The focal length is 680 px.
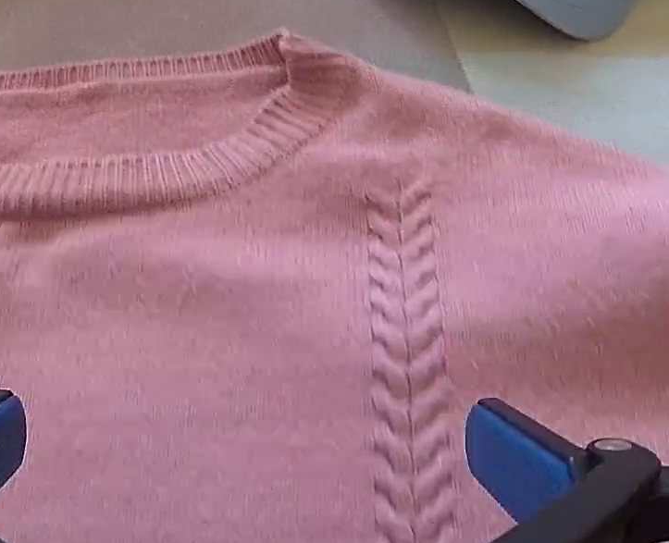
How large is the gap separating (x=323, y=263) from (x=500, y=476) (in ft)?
0.343

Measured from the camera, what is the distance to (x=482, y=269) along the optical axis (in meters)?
0.209

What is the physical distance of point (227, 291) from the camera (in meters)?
0.204

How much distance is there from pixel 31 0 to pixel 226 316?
0.227 metres

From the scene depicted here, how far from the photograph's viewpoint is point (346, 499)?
170 millimetres

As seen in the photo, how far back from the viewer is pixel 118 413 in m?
0.182

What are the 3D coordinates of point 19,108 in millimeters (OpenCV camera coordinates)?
(-127, -66, 255)

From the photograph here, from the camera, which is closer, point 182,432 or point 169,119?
point 182,432

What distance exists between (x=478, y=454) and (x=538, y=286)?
82 millimetres

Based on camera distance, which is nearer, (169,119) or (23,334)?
(23,334)

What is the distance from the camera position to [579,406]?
18.4 cm

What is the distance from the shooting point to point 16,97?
25.6 centimetres

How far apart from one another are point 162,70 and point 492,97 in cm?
13.8

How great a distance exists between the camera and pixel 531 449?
11.1 centimetres

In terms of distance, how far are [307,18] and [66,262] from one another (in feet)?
0.534

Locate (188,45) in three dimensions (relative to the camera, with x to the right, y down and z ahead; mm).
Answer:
(-63, -99, 287)

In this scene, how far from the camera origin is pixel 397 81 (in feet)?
0.843

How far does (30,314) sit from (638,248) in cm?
18.8

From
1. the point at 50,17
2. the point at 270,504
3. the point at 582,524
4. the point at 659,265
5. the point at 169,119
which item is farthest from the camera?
the point at 50,17

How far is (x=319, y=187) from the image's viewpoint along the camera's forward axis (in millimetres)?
232

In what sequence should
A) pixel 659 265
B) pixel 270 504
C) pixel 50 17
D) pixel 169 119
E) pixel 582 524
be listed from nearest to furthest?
1. pixel 582 524
2. pixel 270 504
3. pixel 659 265
4. pixel 169 119
5. pixel 50 17

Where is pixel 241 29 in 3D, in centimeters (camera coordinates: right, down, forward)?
(-4.0, -10.9, 29.5)
